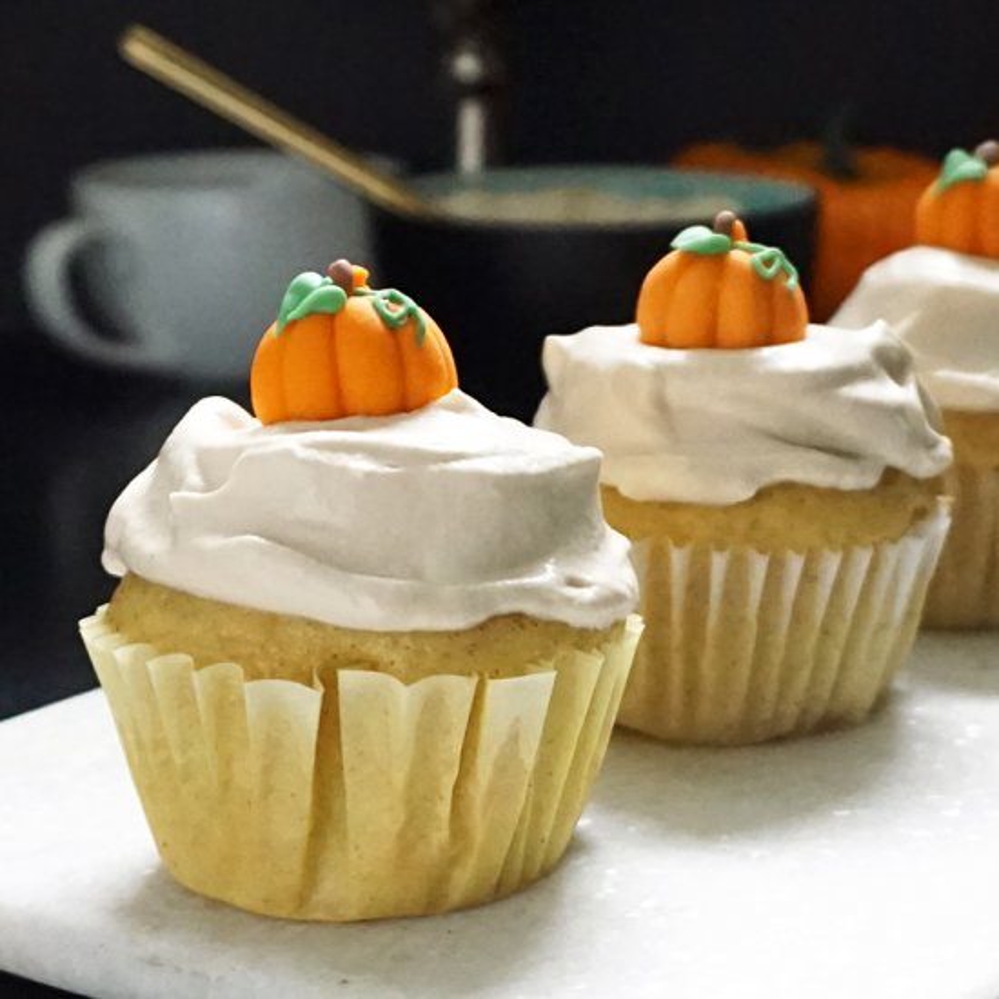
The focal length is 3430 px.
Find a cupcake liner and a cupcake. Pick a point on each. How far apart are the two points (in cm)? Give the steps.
Cupcake liner: pixel (358, 778), depth ≈ 42.4 cm
Cupcake: pixel (360, 627), depth ≈ 41.7 cm
Gap in the image plane ≈ 1.9 cm
Depth gap = 42.4 − 41.7 = 0.7 cm
Total distance = √(gap in the image plane² + depth gap²) = √(1.9² + 0.7²) = 2.0 cm
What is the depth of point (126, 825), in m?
0.447
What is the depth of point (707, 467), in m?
0.467
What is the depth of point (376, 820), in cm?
42.6
